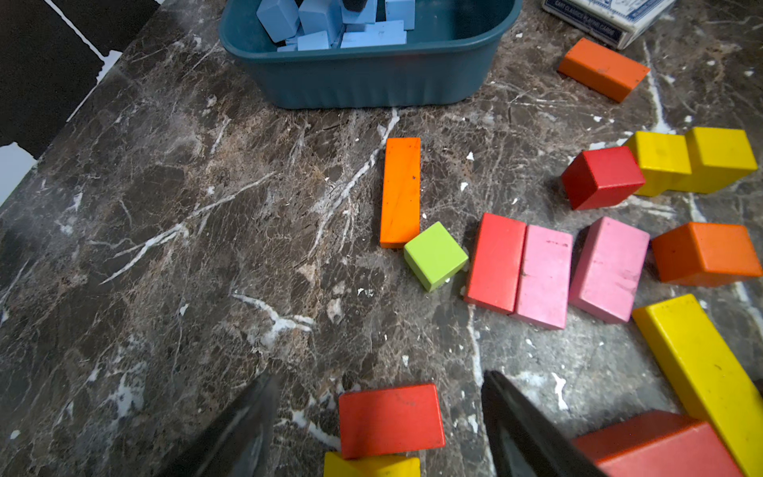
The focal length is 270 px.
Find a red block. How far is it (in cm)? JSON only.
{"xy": [390, 421], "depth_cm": 15.5}
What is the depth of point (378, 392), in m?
0.162
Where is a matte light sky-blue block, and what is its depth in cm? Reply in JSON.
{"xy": [287, 20], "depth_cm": 27.3}
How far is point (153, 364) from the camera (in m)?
0.198
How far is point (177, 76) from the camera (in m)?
0.315
